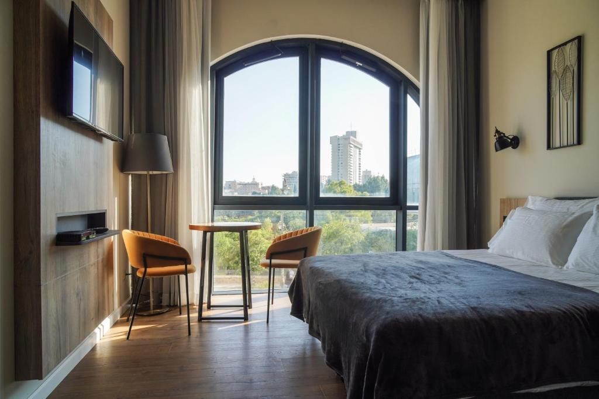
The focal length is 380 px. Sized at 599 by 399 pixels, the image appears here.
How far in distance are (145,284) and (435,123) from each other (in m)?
3.36

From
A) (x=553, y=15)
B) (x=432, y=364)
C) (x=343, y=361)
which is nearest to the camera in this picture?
(x=432, y=364)

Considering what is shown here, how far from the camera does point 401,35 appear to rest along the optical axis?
13.7 ft

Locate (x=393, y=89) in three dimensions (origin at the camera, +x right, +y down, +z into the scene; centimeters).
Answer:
(108, -128, 438)

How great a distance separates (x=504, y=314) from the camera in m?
1.44

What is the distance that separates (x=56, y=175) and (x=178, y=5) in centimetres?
232

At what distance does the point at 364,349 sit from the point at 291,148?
3.04 m

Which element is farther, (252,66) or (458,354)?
(252,66)

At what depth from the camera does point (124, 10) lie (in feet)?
11.5

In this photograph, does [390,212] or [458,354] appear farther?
[390,212]

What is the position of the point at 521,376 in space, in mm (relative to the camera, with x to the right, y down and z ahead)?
(810, 646, 1384)

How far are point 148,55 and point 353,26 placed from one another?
2145mm

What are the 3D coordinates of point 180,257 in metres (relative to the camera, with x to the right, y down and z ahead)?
(-0.92, 0.45, 2.92)

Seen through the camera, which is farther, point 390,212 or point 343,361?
point 390,212

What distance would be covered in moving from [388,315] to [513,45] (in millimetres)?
3375

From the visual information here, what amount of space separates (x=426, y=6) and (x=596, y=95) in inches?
80.6

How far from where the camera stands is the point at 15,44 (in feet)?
6.09

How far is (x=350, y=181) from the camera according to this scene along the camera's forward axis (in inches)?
168

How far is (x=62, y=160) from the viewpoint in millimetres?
2150

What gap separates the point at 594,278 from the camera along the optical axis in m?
2.00

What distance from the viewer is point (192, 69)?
144 inches

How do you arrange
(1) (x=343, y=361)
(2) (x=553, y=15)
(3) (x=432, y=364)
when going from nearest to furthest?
(3) (x=432, y=364) → (1) (x=343, y=361) → (2) (x=553, y=15)

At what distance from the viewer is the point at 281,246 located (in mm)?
3211
